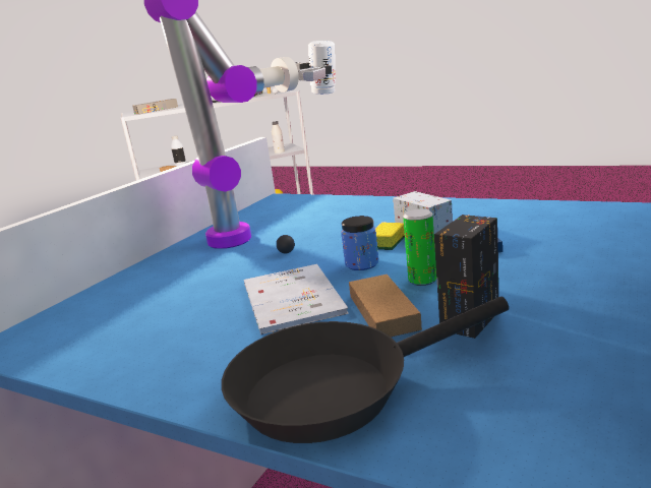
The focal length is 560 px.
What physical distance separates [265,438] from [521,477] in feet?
0.968

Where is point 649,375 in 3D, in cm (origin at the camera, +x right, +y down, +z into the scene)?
(40.9, 16.7, 69.4)

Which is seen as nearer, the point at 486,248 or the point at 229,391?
the point at 229,391

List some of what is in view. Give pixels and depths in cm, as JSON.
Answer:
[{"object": "pan", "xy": [328, 375], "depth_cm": 78.2}, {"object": "box", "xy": [385, 305], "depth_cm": 90.2}, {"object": "sponge", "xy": [390, 235], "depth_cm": 120.2}]

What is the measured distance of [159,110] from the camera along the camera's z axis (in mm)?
2501

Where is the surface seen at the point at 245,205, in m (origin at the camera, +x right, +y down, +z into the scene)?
(-0.240, -0.114, 1.690)

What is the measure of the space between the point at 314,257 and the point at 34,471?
71.3cm

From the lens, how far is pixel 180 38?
1203mm

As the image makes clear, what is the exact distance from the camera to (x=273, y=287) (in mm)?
1076

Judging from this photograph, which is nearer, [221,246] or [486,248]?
[486,248]

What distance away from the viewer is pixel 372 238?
1110 millimetres

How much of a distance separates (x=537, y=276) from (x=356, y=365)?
0.413 metres

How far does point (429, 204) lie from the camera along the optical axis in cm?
120.9

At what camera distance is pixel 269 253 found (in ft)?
4.226

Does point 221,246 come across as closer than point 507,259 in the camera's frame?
No

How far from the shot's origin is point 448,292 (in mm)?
831

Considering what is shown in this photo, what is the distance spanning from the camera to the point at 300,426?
62.6 cm

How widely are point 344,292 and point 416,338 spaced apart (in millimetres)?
298
